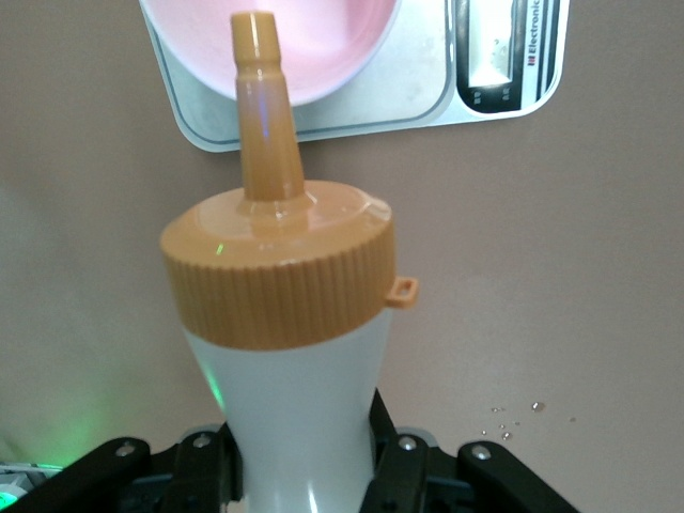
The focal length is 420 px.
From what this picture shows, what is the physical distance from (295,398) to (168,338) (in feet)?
0.957

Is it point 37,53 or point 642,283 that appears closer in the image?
point 37,53

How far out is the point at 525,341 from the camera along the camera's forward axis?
0.309 meters

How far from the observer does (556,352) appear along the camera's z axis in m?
0.311

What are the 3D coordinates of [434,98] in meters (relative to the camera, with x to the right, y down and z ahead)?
(0.044, -0.079, 0.203)

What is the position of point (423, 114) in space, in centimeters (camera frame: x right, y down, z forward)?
(4.0, -7.2, 20.7)

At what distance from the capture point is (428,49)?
19.3 cm

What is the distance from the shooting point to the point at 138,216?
29.2 centimetres

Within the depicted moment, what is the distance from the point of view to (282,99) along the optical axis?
8.0cm

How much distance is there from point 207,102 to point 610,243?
0.259 meters

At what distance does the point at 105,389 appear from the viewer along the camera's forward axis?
1.257ft

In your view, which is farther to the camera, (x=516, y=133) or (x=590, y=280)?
(x=590, y=280)

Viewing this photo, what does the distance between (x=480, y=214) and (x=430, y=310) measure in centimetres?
8.1

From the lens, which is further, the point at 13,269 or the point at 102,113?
the point at 13,269

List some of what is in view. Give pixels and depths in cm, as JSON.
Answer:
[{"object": "sauce", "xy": [279, 322], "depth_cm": 7.6}]

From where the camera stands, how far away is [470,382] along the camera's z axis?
333mm

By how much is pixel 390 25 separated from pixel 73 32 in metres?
0.222

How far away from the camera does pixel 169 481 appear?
0.096 metres
